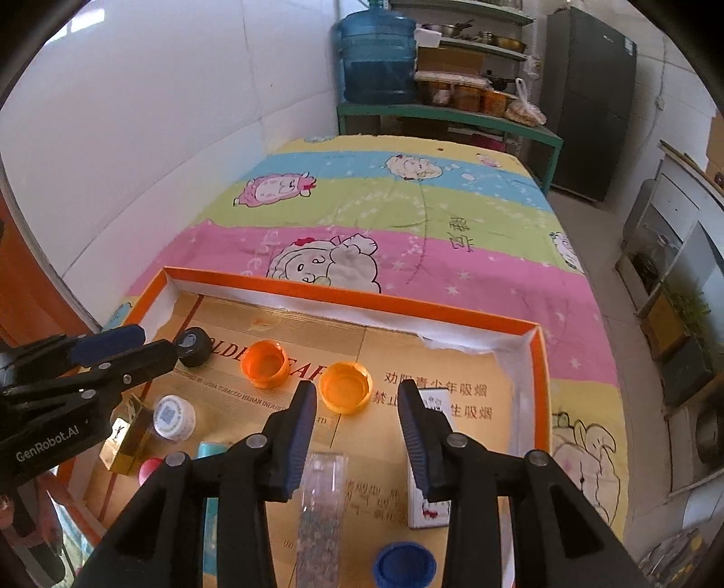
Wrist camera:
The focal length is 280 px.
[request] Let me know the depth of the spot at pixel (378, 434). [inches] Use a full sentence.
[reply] From the lens, the spot at pixel (378, 434) is about 5.7 in away.
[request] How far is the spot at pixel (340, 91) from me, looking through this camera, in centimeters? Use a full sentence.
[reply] The estimated depth of the spot at pixel (340, 91) from the camera is 76.0 cm.
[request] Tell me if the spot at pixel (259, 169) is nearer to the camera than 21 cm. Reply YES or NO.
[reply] NO
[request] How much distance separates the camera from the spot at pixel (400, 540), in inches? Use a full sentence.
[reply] The z-distance from the camera to the spot at pixel (400, 540) is 4.2 in.
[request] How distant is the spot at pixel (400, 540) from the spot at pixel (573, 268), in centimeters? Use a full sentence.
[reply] The vector from the spot at pixel (573, 268) to the spot at pixel (400, 540) has a length of 29.3 cm.
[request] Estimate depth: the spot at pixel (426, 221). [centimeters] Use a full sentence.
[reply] The camera is separated from the spot at pixel (426, 221) by 27.3 cm.
